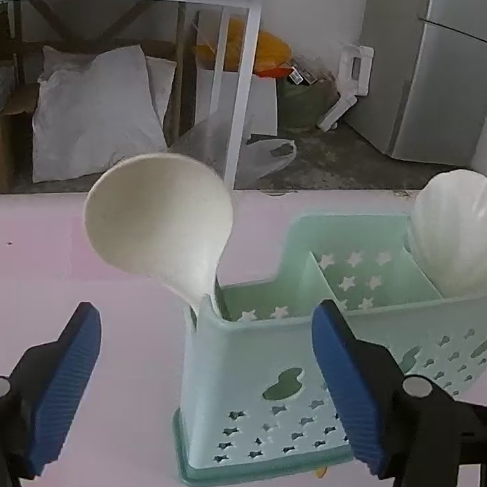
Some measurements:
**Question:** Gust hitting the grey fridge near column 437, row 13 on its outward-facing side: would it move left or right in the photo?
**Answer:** left

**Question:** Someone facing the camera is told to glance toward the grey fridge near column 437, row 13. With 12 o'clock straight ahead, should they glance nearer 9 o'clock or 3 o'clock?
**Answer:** 9 o'clock

